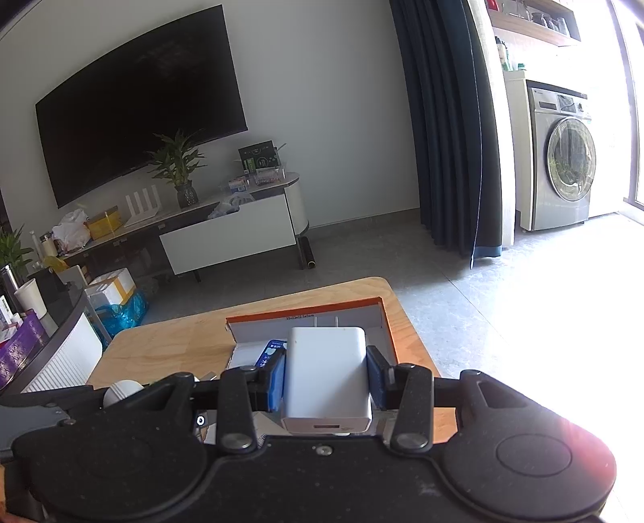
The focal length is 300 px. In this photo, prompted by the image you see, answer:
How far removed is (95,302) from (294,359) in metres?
1.413

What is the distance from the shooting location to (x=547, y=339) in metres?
0.754

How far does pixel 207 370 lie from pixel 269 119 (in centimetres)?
136.5

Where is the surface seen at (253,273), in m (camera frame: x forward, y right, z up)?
(1.508, -0.357, 0.046)

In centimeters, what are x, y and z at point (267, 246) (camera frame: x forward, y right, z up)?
(126.0, -24.0, 15.3)

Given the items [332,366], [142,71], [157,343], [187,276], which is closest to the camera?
[332,366]

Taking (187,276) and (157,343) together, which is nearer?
(157,343)

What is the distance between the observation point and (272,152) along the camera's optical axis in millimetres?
1385

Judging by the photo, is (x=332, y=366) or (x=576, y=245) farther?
(x=576, y=245)

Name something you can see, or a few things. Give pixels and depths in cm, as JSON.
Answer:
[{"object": "white wall charger", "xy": [327, 374], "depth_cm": 11.3}, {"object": "TV stand", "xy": [225, 237], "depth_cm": 120.8}]

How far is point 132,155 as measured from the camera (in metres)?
1.266

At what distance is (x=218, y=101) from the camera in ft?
4.030

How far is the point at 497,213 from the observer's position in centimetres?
104.6

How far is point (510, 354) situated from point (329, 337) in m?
0.860

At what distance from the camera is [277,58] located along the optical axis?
3.924ft

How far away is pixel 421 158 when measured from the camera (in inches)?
53.64

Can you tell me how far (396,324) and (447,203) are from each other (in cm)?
101.8

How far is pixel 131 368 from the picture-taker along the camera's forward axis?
16.58 inches
